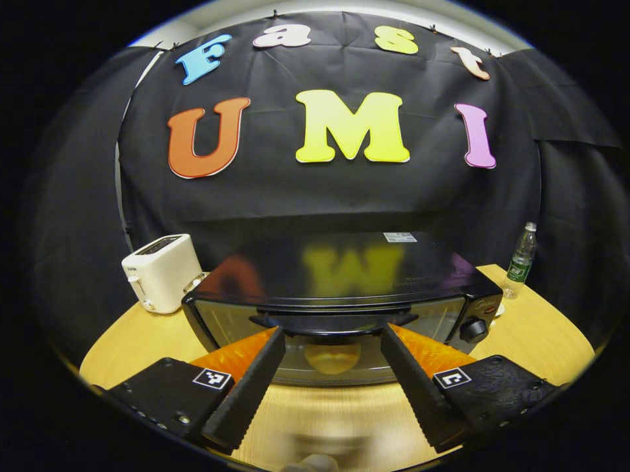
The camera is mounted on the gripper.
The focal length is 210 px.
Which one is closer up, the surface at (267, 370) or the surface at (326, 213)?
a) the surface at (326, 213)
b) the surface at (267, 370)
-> b
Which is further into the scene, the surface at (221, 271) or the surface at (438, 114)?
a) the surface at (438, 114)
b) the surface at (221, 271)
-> a
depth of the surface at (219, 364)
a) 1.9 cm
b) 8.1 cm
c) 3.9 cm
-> b
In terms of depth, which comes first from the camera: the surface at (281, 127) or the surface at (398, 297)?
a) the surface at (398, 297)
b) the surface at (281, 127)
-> a
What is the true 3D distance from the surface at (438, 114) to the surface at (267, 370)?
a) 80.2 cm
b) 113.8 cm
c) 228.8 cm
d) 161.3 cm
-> a
